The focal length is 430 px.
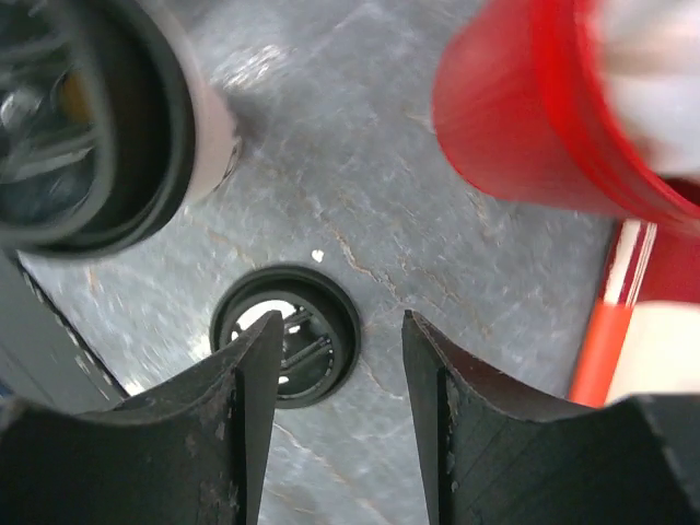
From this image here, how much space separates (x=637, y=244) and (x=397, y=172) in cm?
13.8

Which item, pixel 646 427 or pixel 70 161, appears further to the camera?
pixel 70 161

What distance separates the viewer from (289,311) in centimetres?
23.7

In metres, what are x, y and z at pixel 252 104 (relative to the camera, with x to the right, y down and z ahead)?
(-0.052, -0.086, 0.231)

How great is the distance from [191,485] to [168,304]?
0.687 ft

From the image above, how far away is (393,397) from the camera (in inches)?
10.58

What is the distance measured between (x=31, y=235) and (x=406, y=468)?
9.83 inches

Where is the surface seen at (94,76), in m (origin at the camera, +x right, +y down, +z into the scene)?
(-0.061, -0.045, 0.102)

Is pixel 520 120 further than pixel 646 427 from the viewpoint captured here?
Yes

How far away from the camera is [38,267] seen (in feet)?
0.822

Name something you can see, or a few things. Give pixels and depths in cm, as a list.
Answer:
- loose black lid (314, 345): 24.2 cm

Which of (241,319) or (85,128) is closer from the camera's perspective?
(85,128)

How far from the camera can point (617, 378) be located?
0.859 feet

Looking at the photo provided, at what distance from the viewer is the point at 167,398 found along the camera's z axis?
0.079m

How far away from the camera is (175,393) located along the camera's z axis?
0.082m

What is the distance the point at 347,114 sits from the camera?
23.2 centimetres

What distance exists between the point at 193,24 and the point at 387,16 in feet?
0.334

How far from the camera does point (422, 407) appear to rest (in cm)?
11.4
